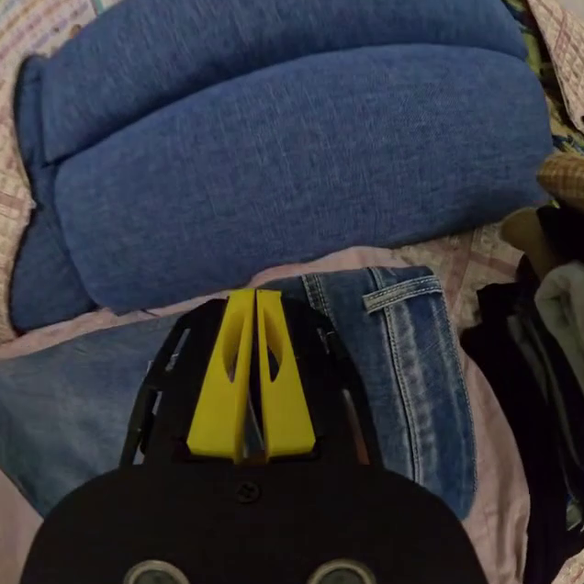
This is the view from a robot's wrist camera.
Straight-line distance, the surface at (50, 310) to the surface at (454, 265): 99 cm.
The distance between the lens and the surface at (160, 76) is 32 cm.
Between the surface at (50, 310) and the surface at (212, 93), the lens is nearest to the surface at (212, 93).
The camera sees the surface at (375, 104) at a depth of 33 cm.
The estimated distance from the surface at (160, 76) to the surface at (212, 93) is 10 cm.
